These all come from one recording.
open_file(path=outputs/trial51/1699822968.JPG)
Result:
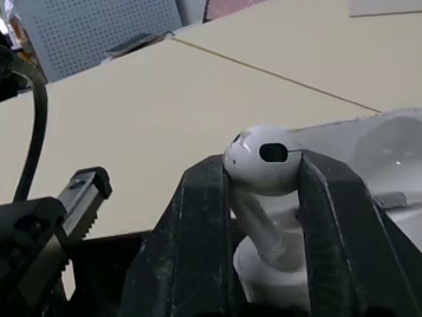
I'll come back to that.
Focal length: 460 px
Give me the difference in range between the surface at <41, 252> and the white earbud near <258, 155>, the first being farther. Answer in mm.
25
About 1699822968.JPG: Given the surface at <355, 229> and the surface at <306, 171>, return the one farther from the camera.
surface at <306, 171>
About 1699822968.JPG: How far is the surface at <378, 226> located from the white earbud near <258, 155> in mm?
30
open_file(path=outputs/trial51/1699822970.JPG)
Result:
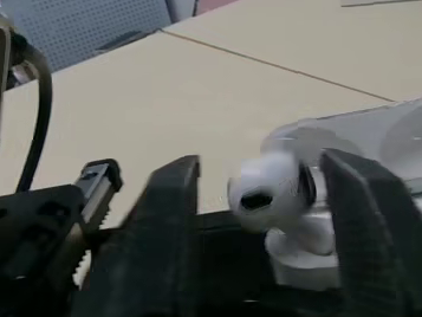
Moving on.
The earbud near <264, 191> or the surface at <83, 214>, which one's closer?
earbud near <264, 191>
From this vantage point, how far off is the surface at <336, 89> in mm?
393
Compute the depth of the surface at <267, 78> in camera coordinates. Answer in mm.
448
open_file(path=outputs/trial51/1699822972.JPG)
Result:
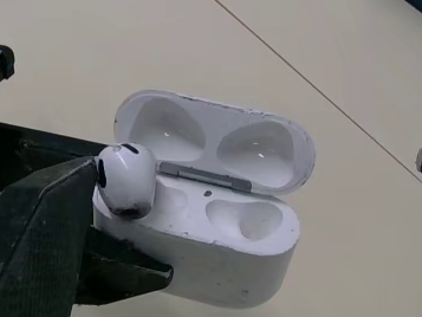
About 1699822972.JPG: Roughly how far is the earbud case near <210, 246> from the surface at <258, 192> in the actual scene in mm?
22
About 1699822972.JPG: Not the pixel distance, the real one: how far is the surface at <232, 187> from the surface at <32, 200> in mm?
60
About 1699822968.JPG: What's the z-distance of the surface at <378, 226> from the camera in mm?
70
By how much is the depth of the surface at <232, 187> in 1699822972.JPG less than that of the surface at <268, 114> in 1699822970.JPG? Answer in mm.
263
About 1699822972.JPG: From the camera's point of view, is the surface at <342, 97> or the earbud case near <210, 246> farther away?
surface at <342, 97>
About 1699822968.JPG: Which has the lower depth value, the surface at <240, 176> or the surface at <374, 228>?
surface at <374, 228>
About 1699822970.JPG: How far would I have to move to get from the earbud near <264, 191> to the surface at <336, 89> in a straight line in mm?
318
